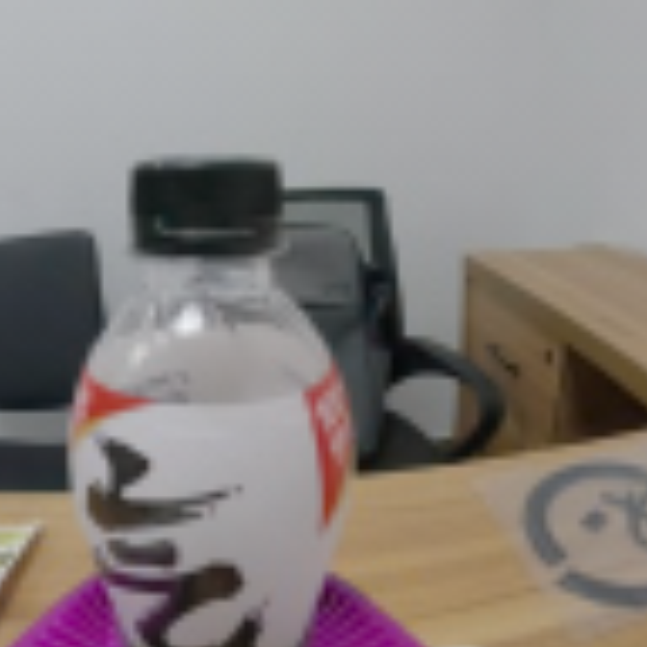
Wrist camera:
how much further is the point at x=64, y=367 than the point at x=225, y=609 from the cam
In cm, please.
107.5 cm
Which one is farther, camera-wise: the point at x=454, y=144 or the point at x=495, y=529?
the point at x=454, y=144
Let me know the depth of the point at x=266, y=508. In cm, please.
9.0 cm
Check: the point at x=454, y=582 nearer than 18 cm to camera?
no
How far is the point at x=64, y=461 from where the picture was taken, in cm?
111.8 cm
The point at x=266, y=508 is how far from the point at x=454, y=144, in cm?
155.2 cm
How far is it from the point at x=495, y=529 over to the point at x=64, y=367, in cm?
103.5 cm
